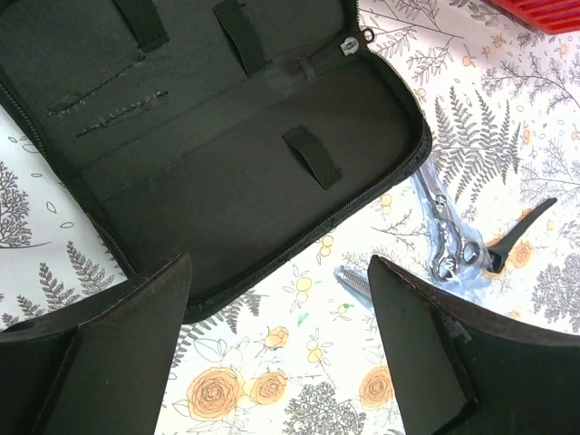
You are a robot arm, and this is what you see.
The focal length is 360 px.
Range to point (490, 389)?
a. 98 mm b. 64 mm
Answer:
b
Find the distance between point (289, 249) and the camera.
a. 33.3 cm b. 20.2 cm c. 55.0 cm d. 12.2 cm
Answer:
b
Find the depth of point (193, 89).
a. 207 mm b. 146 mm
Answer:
a
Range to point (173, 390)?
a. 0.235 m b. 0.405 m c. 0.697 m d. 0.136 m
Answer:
a
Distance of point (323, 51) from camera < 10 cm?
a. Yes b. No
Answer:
b
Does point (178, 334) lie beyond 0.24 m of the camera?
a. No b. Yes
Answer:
a
